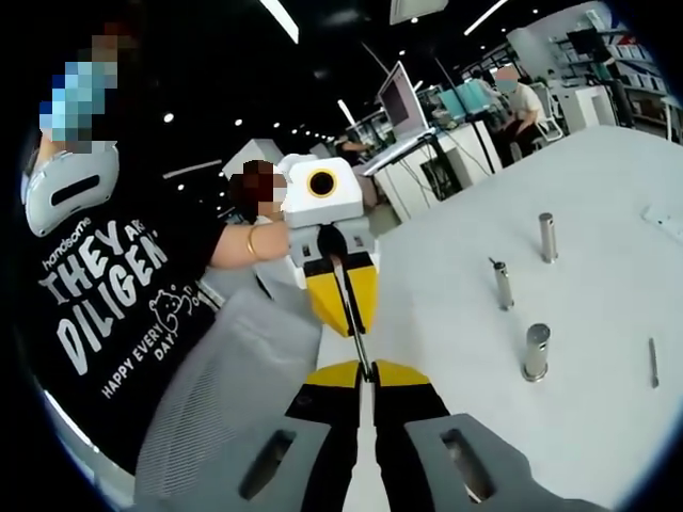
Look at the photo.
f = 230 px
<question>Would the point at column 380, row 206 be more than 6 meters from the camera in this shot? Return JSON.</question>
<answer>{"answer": false}</answer>
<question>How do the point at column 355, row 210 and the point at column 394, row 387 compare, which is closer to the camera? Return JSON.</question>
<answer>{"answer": "point at column 394, row 387"}</answer>
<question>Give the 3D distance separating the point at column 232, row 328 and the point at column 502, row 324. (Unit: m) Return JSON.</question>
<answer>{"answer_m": 0.372}</answer>
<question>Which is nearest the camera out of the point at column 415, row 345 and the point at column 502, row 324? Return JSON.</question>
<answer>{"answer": "point at column 502, row 324"}</answer>
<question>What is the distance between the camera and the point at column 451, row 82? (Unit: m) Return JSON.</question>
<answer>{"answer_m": 1.220}</answer>
